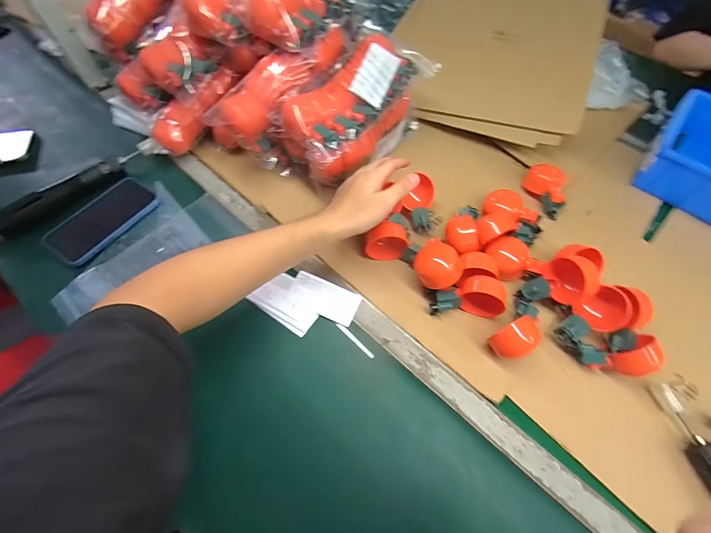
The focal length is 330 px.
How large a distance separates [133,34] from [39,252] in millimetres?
378

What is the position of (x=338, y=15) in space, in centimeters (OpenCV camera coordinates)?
(-2.5, -37.2, 49.1)

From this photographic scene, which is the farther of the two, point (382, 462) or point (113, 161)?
point (113, 161)

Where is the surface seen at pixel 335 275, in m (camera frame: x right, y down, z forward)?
(-0.031, 0.014, 0.525)

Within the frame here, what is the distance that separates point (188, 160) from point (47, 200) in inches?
8.51

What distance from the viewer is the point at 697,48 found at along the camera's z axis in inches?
29.49

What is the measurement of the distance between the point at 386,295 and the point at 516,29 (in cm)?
65.8

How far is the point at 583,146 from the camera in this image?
67.3 centimetres

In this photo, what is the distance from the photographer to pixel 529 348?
413 millimetres

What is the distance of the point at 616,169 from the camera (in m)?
0.62

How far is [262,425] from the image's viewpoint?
39.0cm

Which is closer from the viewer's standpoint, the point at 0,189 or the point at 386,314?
the point at 386,314

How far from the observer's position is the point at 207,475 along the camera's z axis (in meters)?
0.35

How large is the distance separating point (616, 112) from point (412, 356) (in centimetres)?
68.7

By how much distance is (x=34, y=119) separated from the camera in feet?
2.20

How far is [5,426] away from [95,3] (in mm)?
620

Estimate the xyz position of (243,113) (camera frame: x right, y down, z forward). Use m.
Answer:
(-0.168, -0.229, 0.495)

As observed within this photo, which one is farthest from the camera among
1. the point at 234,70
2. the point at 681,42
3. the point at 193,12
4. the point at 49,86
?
the point at 681,42

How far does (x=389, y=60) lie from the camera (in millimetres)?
522

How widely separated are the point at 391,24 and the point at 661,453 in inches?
35.87

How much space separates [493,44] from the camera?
28.11 inches

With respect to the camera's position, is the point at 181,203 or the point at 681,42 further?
the point at 681,42

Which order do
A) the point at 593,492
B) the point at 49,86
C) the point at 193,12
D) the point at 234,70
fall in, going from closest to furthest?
the point at 593,492, the point at 193,12, the point at 234,70, the point at 49,86
